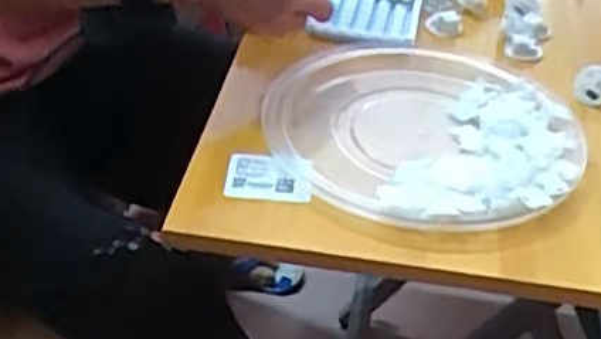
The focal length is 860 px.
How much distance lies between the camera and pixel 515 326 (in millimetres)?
818

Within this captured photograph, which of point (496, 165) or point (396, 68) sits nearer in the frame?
point (496, 165)

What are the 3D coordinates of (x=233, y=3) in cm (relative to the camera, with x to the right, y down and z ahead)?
(-5.2, -12.8, 66.5)

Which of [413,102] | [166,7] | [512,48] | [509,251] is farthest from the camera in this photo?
[512,48]

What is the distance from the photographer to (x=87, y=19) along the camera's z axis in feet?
2.098

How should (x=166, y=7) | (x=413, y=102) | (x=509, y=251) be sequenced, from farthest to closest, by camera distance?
1. (x=413, y=102)
2. (x=166, y=7)
3. (x=509, y=251)

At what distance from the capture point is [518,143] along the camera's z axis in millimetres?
627

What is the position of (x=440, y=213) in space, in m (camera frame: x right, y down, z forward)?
(0.093, 0.029, 0.569)

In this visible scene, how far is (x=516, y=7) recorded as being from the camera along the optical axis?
81.2 cm

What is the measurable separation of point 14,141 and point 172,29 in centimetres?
17.4

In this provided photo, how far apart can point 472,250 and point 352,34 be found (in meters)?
0.266

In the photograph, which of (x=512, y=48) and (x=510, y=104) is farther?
(x=512, y=48)

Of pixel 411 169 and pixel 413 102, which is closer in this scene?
pixel 411 169

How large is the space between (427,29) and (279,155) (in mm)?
263

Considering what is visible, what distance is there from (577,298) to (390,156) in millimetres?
166

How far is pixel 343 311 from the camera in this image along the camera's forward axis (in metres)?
1.173

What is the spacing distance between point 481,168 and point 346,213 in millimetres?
110

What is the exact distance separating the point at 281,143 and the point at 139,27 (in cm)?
13.7

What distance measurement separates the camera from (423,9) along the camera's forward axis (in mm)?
804

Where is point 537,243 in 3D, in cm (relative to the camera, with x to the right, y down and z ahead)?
(15.8, 4.9, 56.9)

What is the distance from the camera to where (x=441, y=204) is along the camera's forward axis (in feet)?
1.880

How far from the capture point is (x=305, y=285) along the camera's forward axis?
3.968 ft

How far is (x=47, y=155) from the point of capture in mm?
715
